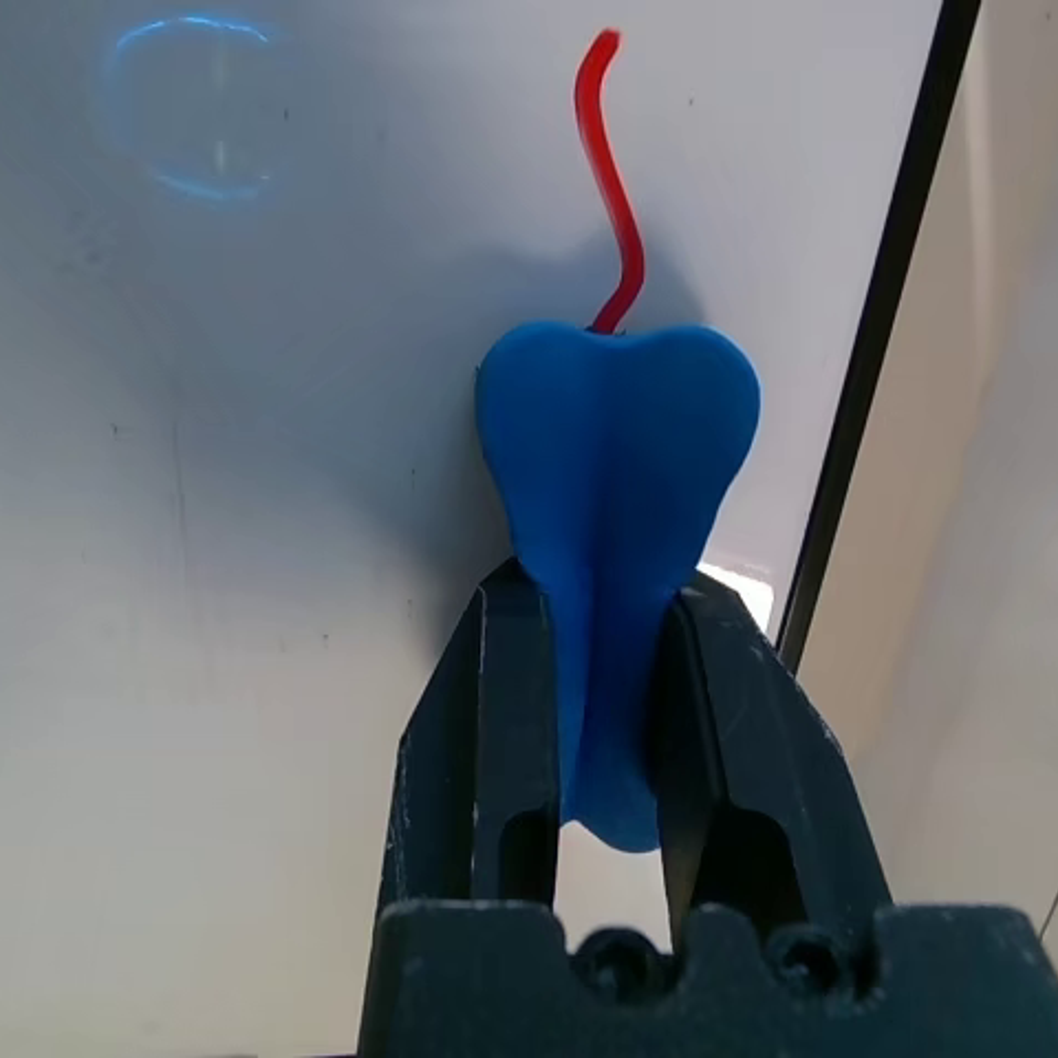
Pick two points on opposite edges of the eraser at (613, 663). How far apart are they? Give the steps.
Actual span: about 6.8 cm
Edges: (610, 844), (619, 335)
Span in the image = sqrt((619 - 610)^2 + (844 - 335)^2) = 509 px
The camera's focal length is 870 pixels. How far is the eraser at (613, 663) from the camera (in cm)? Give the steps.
Distance from the camera = focal length * actual span / span in the image = 870 * 6.8 / 509 = 11.6 cm
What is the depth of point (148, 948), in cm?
14.8
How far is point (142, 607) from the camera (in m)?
0.12
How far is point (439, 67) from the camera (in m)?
0.11
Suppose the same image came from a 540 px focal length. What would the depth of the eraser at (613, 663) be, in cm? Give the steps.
Distance from the camera = focal length * actual span / span in the image = 540 * 6.8 / 509 = 7.2 cm
